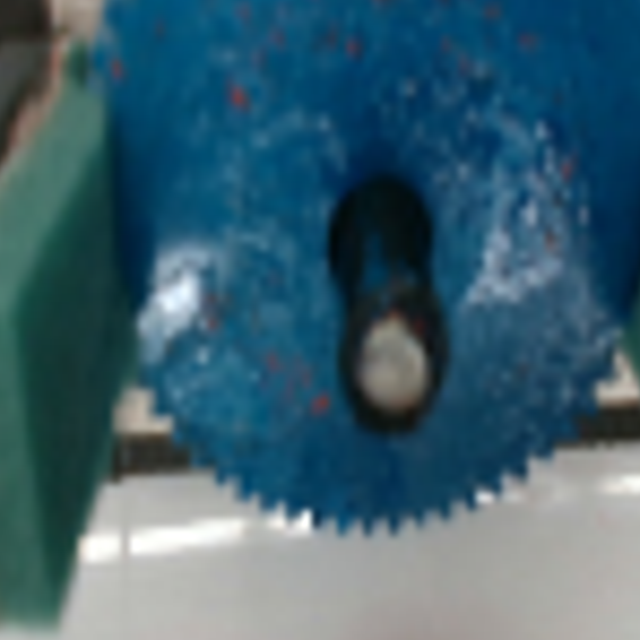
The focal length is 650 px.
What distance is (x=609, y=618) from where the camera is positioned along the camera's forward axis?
0.39 meters

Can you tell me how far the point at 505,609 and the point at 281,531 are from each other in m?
0.16

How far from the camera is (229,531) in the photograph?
367 millimetres

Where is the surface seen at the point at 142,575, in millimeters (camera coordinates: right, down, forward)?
(-110, 159, 377)

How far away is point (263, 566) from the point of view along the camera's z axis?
37.4 centimetres

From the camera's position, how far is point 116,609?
1.268 feet

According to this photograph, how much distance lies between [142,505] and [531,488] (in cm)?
23.4

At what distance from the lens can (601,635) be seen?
1.284ft

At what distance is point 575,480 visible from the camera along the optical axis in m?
0.38

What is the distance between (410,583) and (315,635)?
0.07m

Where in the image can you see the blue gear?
[358, 229]

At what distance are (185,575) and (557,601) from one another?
0.788ft

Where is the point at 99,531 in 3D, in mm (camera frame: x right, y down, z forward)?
(-133, 128, 366)

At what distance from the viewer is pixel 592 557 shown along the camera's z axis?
38.3 centimetres

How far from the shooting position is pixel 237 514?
1.195 feet
